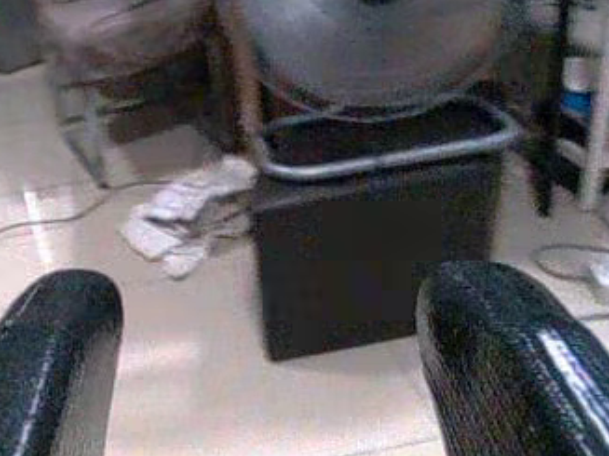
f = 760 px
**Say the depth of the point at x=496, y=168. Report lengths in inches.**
44.9in

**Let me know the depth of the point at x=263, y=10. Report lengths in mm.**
1073mm

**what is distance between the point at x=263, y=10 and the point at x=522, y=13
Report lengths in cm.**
35.5cm

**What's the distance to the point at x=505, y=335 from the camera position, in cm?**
8.0cm

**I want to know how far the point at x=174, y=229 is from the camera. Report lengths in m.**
1.564m

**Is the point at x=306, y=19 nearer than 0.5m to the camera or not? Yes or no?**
no

